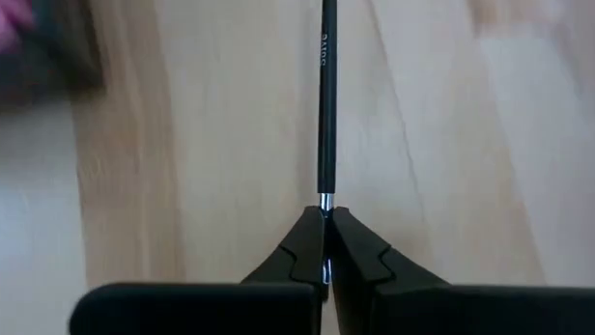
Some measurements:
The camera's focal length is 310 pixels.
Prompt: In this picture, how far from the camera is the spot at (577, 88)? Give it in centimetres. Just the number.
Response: 13.5

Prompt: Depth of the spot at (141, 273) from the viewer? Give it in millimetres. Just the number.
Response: 116

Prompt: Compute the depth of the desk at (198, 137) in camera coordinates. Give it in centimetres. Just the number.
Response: 12.4

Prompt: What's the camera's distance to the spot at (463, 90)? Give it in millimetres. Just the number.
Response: 133

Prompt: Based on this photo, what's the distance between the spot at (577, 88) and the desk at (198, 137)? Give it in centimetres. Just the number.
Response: 16.2

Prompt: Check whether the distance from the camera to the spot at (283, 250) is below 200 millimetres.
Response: Yes.

